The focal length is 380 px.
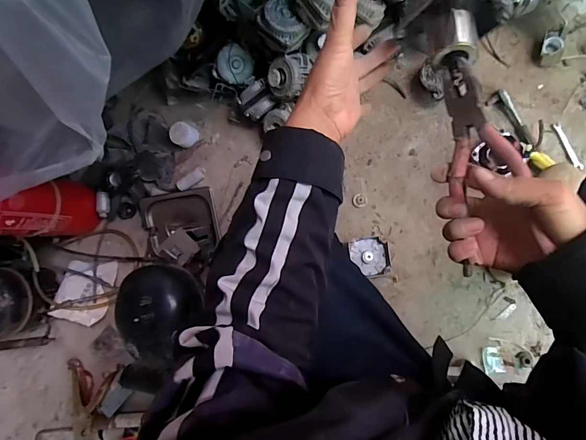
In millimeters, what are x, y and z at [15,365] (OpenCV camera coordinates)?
(-629, 331, 870)

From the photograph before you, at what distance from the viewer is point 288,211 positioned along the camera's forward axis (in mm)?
326

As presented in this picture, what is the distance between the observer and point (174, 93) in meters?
0.870

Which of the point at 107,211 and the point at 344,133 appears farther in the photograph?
the point at 107,211

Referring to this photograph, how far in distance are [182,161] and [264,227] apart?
61.0 centimetres

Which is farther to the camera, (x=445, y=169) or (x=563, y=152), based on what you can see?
(x=563, y=152)

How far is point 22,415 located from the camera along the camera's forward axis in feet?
2.875

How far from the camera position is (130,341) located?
0.654 m

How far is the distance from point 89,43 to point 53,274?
66.3cm

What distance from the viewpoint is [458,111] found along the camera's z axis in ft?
1.155

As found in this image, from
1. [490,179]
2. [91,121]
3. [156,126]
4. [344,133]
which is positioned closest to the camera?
[490,179]

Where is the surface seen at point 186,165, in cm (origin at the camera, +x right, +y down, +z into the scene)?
(-24.1, -12.4, 87.2)

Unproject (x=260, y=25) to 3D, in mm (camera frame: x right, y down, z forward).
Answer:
(-57, -341, 673)

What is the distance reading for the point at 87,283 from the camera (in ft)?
2.812

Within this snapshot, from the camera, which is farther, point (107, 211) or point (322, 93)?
point (107, 211)

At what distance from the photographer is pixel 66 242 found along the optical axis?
34.34 inches

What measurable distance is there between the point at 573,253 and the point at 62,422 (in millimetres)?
1035

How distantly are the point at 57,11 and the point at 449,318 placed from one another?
2.535 ft

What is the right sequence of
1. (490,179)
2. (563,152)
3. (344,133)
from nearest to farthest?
1. (490,179)
2. (344,133)
3. (563,152)

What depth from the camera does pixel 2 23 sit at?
1.046 feet

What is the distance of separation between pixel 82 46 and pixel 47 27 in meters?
0.030

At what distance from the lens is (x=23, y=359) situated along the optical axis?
875 mm

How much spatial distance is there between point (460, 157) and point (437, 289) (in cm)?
48.7
